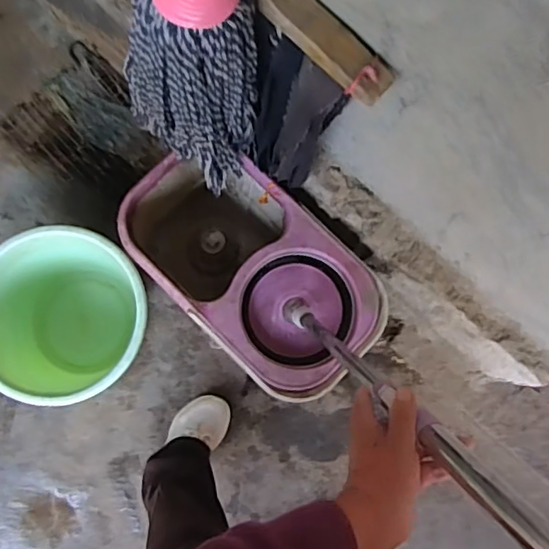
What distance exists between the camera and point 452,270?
910mm

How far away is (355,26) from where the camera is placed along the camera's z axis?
58.7 cm

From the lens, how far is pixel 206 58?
1.914 ft

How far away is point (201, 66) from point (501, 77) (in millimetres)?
292

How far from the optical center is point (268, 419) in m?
1.147

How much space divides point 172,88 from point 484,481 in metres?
0.516

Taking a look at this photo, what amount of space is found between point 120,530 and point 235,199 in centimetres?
68.9

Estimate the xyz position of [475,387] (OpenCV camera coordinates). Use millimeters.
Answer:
(406, 228, 1174)

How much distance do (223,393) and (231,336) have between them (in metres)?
0.292

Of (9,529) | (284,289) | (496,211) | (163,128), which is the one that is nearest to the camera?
(496,211)

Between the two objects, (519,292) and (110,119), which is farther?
(110,119)

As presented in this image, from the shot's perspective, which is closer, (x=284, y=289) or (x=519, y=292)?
(x=519, y=292)

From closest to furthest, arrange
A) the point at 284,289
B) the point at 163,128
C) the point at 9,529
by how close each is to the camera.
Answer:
the point at 163,128 < the point at 284,289 < the point at 9,529

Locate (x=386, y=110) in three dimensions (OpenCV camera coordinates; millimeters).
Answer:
(133, -196, 687)

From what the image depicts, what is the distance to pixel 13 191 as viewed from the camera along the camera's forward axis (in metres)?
1.159

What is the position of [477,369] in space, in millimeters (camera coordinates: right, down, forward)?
(386, 181, 1107)

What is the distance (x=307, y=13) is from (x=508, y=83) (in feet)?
0.690

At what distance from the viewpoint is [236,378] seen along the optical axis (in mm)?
1155

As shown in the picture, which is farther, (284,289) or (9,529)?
(9,529)

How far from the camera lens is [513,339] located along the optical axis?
0.921 metres

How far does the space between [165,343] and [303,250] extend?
388mm

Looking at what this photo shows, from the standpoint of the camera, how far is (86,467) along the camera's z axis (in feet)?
3.614

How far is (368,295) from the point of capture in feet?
3.072
